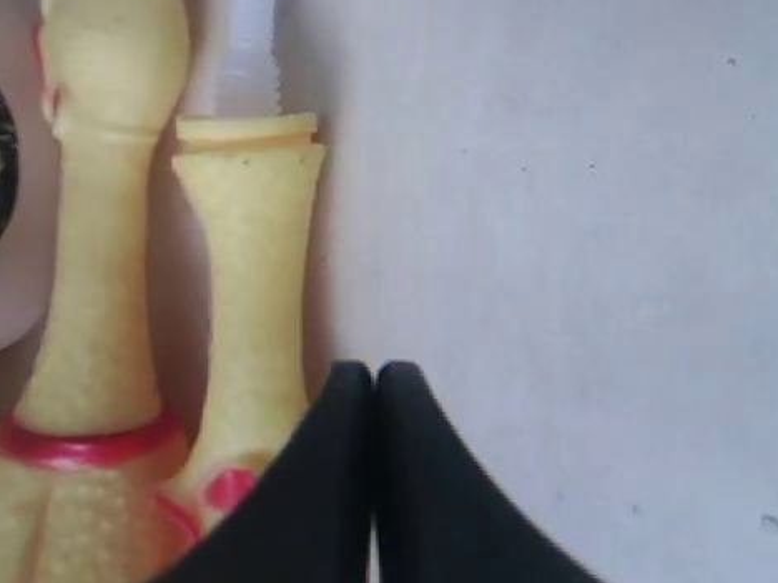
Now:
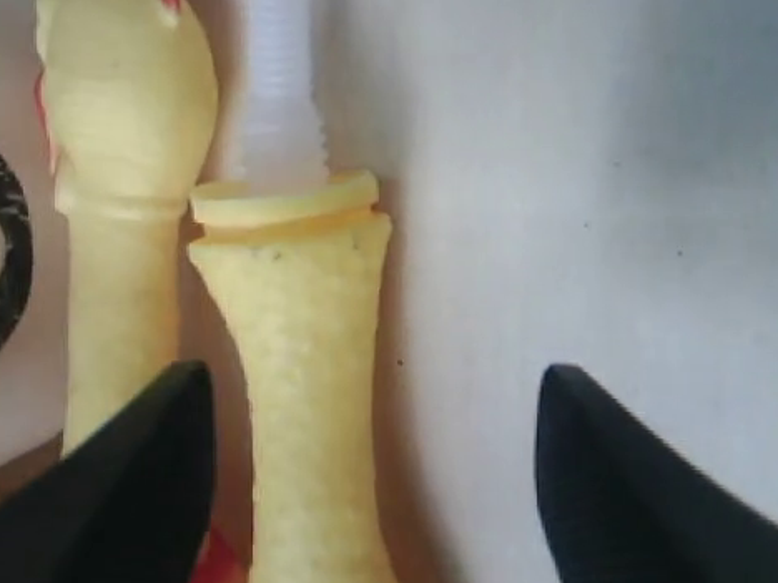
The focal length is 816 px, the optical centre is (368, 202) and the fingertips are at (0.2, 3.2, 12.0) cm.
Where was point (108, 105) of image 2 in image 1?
[108, 51]
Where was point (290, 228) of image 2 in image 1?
[255, 142]
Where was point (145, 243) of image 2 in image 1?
[126, 161]
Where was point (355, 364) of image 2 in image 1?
[294, 247]
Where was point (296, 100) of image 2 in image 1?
[261, 54]
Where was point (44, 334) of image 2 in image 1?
[24, 243]
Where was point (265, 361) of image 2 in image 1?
[228, 241]
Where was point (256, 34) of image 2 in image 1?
[235, 1]
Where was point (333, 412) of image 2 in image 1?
[275, 281]
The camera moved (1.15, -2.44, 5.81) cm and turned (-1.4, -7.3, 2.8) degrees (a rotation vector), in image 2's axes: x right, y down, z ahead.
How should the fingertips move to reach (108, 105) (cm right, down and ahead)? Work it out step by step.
In image 1: (108, 51)
Lens distortion: small
With the camera's turn undone = (108, 51) rotated by (1.4, 7.3, -2.8) degrees = (210, 46)
Parallax in x = 210 - 108 = 102 px
Pixels from centre = 210 - 368 = -158 px
Depth = (focal length × move right - pixels from centre × move ahead) / parallax = (816 × 1.15 - (-158) × 5.81) / 102 = (938.4 - (-917.98)) / 102 = 1856.38 / 102 = 18.2 cm
Right of the camera = (x - centre x) × depth / focal length = (108 - 368) × 18.2 / 816 = -5.8 cm
Down from the camera = (y - centre y) × depth / focal length = (105 - 202) × 18.2 / 816 = -2.2 cm
Offset = (right, down, depth) - fingertips = (-5.8, -2.2, 18.2) - (0.2, 3.2, 12.0) = (-6.0, -5.4, 6.2) cm
Would the fingertips close on that exact spot? no
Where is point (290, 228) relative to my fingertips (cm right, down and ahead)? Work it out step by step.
In image 1: (255, 142)
Lens distortion: small
With the camera's turn undone = (255, 142) rotated by (1.4, 7.3, -2.8) degrees = (356, 126)
Parallax in y = 126 - 228 = -102 px
Pixels from centre = 126 - 202 = -76 px
Depth = (focal length × move down - pixels from centre × move ahead) / parallax = (816 × (-2.44) - (-76) × 5.81) / (-102) = (-1991.04 - (-441.56)) / (-102) = -1549.48 / (-102) = 15.2 cm
Right of the camera = (x - centre x) × depth / focal length = (290 - 368) × 15.2 / 816 = -1.5 cm
Down from the camera = (y - centre y) × depth / focal length = (228 - 202) × 15.2 / 816 = 0.5 cm
Offset = (right, down, depth) - fingertips = (-1.5, 0.5, 15.2) - (0.2, 3.2, 12.0) = (-1.7, -2.7, 3.2) cm
Would the fingertips close on that exact spot? no
